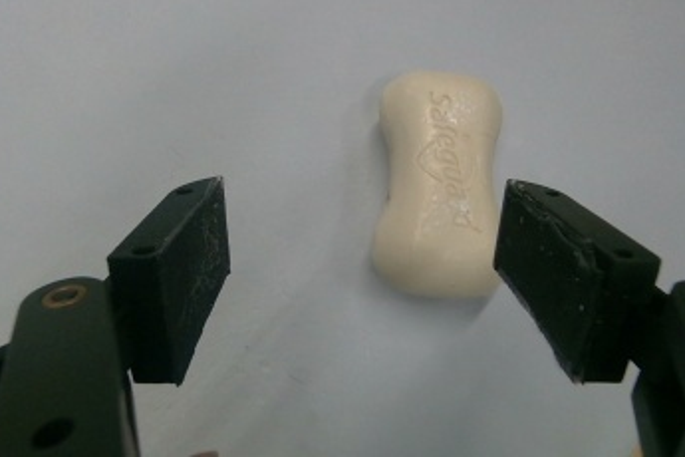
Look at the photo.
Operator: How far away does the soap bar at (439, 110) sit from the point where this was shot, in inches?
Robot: 6.5 inches, roughly.
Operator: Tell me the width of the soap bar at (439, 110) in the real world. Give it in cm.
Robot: Close to 3.7 centimeters.
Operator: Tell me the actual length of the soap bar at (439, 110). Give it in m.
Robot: Estimated 0.088 meters.
